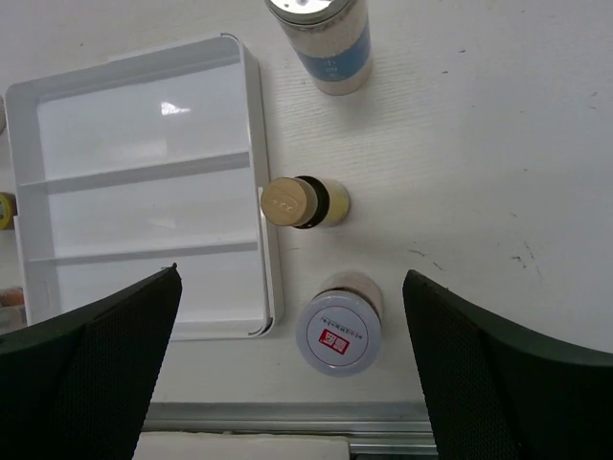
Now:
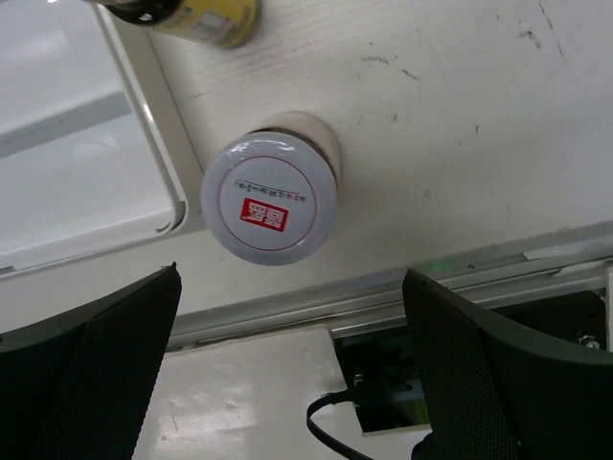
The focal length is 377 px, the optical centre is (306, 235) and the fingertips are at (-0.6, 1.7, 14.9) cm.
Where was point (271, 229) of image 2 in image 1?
[336, 351]
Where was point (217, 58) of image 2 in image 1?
[315, 230]
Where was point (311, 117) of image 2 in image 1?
[369, 279]
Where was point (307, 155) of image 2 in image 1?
[368, 311]
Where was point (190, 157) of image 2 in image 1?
[280, 287]
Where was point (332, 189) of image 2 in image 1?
[379, 334]
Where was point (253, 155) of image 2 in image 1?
[336, 305]
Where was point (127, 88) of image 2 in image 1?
[260, 239]
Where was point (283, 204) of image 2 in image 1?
[347, 337]
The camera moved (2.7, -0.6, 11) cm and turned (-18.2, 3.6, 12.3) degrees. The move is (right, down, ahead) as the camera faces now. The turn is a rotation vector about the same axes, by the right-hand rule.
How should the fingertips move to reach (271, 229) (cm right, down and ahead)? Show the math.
In image 1: (336, 351)
Lens distortion: small
With the camera's turn undone = (336, 351) rotated by (18.2, -3.6, -12.3) degrees = (322, 222)
Shift in x = 322 - 271 = 51 px
Pixels from centre = 322 - 306 = 16 px
Depth = (focal length * move right - pixels from centre * move ahead) / shift = (377 * 2.7 - 16 * 11) / 51 = (1017.9 - 176) / 51 = 841.9 / 51 = 16.5 cm
Right of the camera = (x - centre x) * depth / focal length = (271 - 306) * 16.5 / 377 = -1.5 cm
Down from the camera = (y - centre y) * depth / focal length = (229 - 235) * 16.5 / 377 = -0.3 cm
Offset = (right, down, depth) - fingertips = (-1.5, -0.3, 16.5) - (-0.6, 1.7, 14.9) = (-0.9, -2.0, 1.6) cm
Is that point where the fingertips would close? no
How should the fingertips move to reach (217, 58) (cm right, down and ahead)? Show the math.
In image 1: (315, 230)
Lens distortion: small
With the camera's turn undone = (315, 230) rotated by (18.2, -3.6, -12.3) degrees = (276, 107)
Shift in x = 276 - 217 = 59 px
Pixels from centre = 276 - 306 = -30 px
Depth = (focal length * move right - pixels from centre * move ahead) / shift = (377 * 2.7 - (-30) * 11) / 59 = (1017.9 - (-330)) / 59 = 1347.9 / 59 = 22.8 cm
Right of the camera ~ -5.5 cm
Down from the camera ~ -10.9 cm
Offset = (right, down, depth) - fingertips = (-5.5, -10.9, 22.8) - (-0.6, 1.7, 14.9) = (-4.9, -12.6, 7.9) cm
Is that point where the fingertips would close? no
